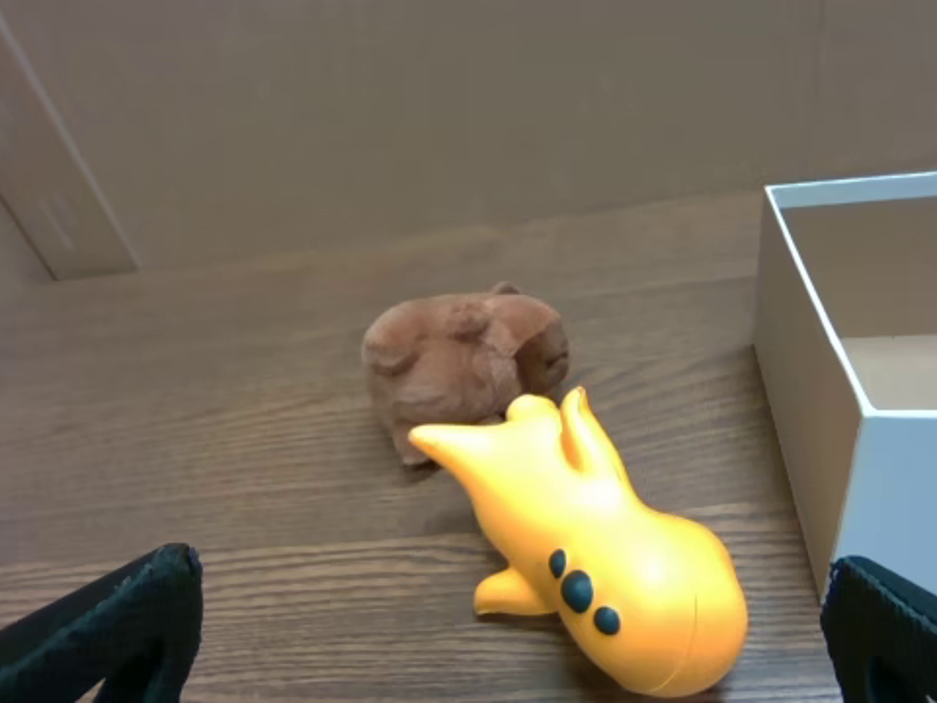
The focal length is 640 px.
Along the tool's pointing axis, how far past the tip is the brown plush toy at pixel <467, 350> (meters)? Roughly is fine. 0.22 m
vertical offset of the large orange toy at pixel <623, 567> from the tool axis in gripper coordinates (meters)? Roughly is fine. 0.08 m down
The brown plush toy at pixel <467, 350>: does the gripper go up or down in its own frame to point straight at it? down
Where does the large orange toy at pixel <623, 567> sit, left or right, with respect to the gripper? right
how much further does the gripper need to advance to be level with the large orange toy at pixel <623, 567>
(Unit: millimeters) 82 mm
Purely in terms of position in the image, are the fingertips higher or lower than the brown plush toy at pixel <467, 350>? lower
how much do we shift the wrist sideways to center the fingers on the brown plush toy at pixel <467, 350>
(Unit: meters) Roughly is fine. 0.03 m to the left
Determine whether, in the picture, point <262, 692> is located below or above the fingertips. below
